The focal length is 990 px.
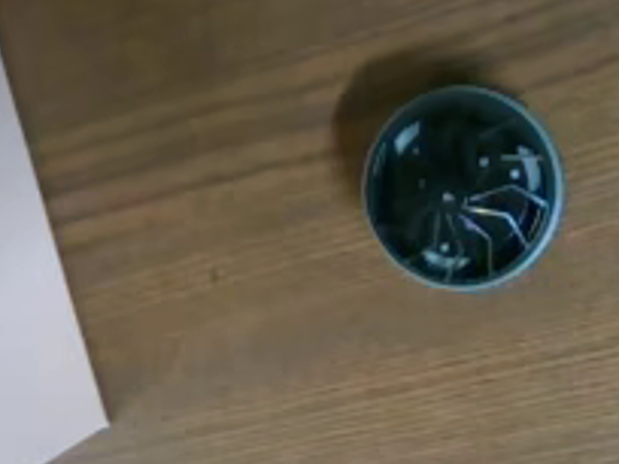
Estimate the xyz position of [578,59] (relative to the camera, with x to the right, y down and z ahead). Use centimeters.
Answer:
(7.3, -4.6, 26.8)

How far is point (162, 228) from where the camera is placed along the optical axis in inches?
12.43

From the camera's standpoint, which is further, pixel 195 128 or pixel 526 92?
pixel 195 128

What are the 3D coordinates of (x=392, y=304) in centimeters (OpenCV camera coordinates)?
(2.6, 2.2, 29.4)

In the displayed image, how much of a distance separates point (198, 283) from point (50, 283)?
0.049m

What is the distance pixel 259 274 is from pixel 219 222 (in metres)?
0.020

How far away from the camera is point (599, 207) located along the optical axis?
271mm

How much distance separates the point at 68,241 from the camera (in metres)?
0.327

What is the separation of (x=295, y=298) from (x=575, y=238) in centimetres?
8.6

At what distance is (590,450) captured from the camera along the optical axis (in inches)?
11.05

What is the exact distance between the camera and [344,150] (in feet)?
0.960

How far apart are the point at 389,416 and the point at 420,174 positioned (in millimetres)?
82

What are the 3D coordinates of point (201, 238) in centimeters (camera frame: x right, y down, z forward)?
(-3.3, 0.3, 31.2)

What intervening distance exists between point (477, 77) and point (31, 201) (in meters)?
0.146

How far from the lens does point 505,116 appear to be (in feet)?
0.835

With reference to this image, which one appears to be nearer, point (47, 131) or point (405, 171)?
point (405, 171)

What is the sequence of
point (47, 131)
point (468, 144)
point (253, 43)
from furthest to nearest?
point (47, 131) → point (253, 43) → point (468, 144)

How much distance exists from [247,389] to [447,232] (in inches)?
3.63

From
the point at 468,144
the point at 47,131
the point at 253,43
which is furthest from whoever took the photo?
the point at 47,131

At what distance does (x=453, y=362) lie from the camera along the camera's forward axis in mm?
291

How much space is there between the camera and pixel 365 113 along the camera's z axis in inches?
11.39

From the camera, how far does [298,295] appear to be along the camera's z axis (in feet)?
0.998
